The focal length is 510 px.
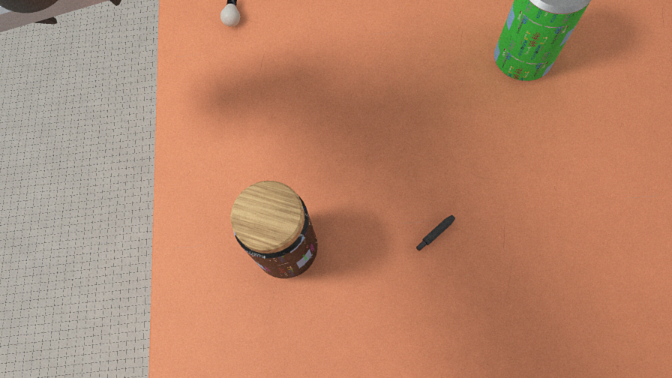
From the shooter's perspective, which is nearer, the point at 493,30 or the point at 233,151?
the point at 233,151

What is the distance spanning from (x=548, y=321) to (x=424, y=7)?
38.6 cm

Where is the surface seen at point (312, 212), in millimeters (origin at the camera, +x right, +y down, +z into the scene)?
(-25, 25, 543)

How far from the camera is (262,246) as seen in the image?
1.351ft

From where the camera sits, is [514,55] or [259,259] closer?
[259,259]

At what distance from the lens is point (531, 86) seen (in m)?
0.582

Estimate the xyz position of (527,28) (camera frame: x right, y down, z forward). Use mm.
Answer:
(189, -158, 507)

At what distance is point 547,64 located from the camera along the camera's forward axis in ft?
1.818

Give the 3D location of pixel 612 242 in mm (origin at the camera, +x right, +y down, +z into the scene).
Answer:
(277, 54, 516)

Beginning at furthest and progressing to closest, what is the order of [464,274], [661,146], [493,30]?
1. [493,30]
2. [661,146]
3. [464,274]

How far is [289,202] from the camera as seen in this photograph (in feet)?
1.390

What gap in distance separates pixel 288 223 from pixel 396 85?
25.3 cm

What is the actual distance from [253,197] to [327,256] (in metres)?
0.131

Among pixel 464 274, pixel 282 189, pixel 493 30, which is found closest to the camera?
pixel 282 189

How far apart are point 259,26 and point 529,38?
0.314m

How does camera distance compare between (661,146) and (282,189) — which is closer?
(282,189)

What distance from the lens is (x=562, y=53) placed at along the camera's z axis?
23.41 inches

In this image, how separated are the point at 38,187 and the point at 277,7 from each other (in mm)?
1134

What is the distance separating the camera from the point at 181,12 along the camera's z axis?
0.644 meters

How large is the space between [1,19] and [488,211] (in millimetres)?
451

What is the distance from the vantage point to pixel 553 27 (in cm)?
49.2

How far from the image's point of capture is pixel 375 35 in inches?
24.29

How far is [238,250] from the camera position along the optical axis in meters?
0.533
